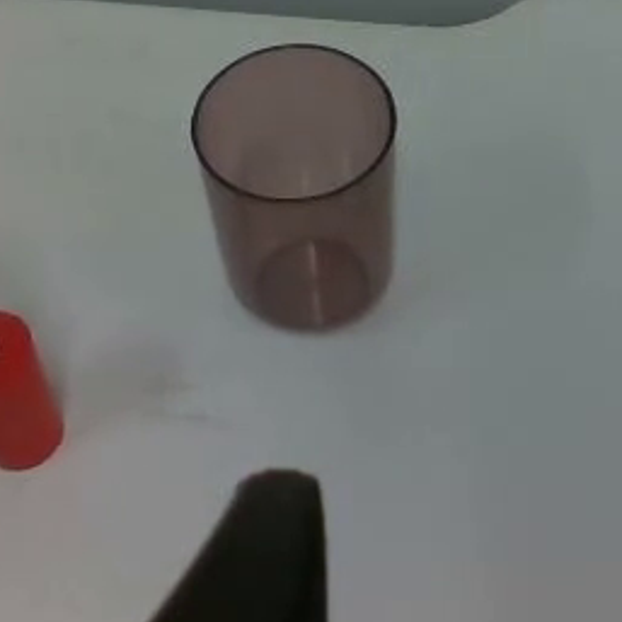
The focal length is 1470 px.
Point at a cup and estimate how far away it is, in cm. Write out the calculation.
Pixel: (298, 122)
Edge pixels: (294, 44), (294, 327)
Span in pixels = 327 - 44 = 283 px
Physical span ~ 10.8 cm
Distance from the camera = focal length * physical span / span in pixels = 1470 * 10.8 / 283 = 56.1 cm
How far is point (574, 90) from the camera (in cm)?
64.0
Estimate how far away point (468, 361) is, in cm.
55.3
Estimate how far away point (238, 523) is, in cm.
10.4
